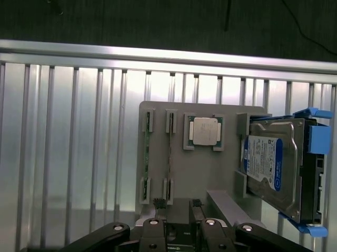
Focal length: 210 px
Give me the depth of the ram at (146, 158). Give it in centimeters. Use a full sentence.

Measured from the camera, the ram at (146, 158) is 33.0 centimetres away.

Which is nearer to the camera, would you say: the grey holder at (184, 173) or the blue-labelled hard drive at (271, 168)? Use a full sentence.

Between the grey holder at (184, 173) and the blue-labelled hard drive at (271, 168), the lens is nearest to the blue-labelled hard drive.

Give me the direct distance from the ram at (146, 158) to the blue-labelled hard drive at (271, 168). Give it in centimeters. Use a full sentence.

As the crow flies, the ram at (146, 158) to the blue-labelled hard drive at (271, 168) is 17.8 centimetres.

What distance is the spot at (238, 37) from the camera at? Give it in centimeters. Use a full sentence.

The spot at (238, 37) is at a depth of 122.3 centimetres.

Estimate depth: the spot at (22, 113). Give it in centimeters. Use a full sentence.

The range from the camera to the spot at (22, 113) is 33.7 centimetres.

